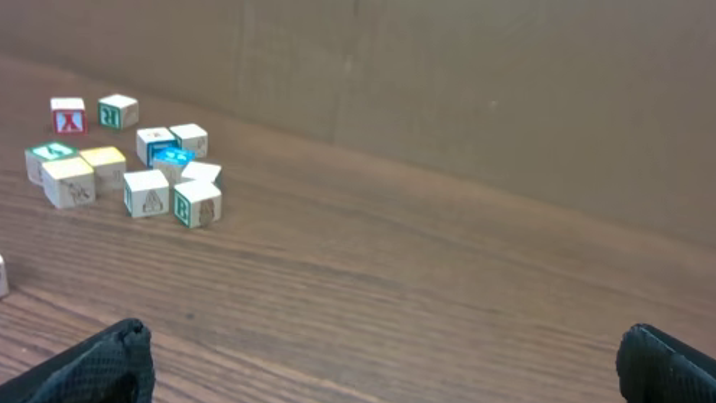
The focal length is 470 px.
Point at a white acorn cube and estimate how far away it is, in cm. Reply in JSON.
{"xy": [145, 182], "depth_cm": 40.6}
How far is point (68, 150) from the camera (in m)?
0.423
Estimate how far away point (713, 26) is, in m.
0.516
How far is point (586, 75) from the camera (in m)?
0.557
